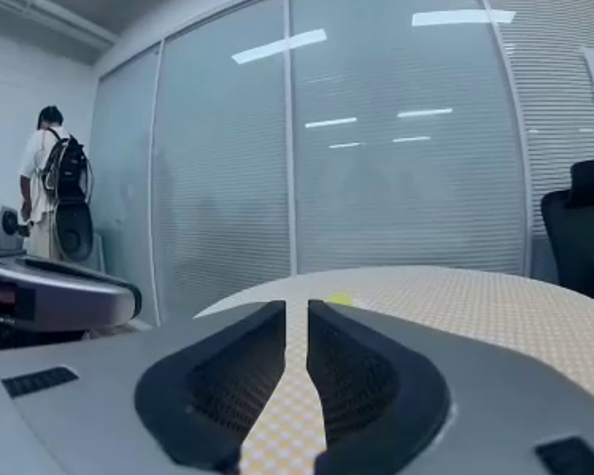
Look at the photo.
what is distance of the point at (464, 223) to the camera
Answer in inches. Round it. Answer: 36 inches
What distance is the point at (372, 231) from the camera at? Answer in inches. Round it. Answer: 41 inches
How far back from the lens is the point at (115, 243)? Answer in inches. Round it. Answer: 69 inches
